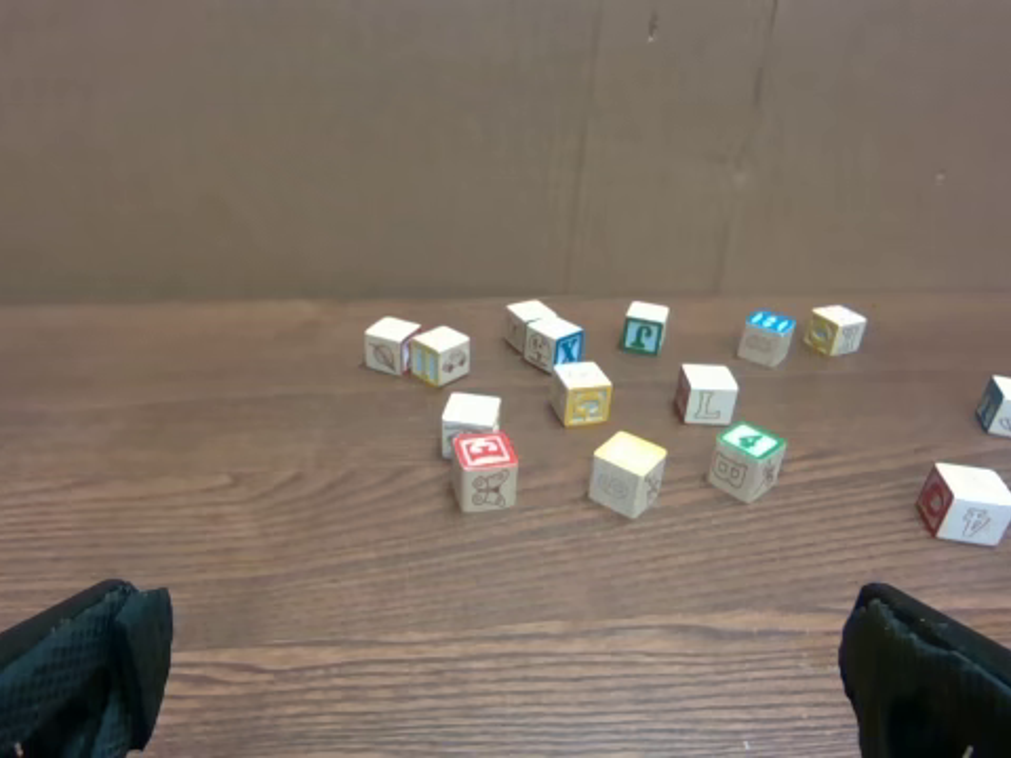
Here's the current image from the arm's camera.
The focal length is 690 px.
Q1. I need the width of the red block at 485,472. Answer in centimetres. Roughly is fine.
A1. 3 cm

